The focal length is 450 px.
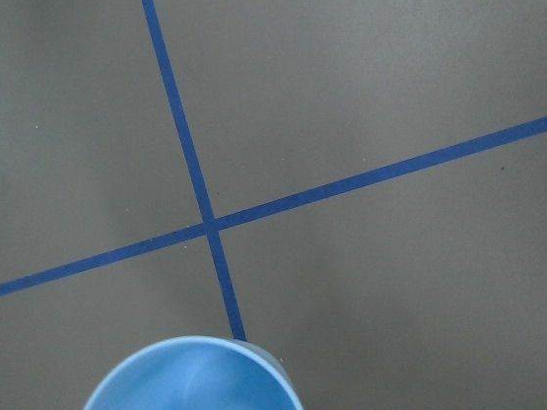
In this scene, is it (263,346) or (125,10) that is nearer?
(263,346)

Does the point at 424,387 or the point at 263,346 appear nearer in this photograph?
the point at 424,387

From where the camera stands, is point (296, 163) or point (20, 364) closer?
point (296, 163)

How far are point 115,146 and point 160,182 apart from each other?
0.052 metres

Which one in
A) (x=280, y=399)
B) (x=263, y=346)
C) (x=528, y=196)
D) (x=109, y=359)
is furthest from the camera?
(x=109, y=359)

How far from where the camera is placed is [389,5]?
34.1cm

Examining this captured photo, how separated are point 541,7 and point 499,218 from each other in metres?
0.152

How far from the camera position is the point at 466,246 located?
321 mm

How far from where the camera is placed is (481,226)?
0.320m

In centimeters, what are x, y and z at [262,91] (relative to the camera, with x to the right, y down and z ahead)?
(-0.9, -9.0, 35.8)

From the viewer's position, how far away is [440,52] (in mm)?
332

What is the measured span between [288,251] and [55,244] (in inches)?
7.99

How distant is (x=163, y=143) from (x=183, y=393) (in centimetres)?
21.0

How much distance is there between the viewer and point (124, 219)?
37.7cm

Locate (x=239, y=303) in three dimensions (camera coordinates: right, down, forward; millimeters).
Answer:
(-26, 76, 353)

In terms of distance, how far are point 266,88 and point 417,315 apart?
204mm

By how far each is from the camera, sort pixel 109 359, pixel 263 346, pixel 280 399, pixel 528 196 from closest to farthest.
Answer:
pixel 280 399 < pixel 528 196 < pixel 263 346 < pixel 109 359

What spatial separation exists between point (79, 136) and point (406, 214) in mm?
279

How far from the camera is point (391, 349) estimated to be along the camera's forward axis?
1.075 ft

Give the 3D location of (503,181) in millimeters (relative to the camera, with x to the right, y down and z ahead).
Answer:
(160, -16, 319)

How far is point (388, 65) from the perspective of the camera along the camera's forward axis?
339 millimetres

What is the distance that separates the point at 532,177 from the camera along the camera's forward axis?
315 mm

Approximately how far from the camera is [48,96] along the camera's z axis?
0.399 meters
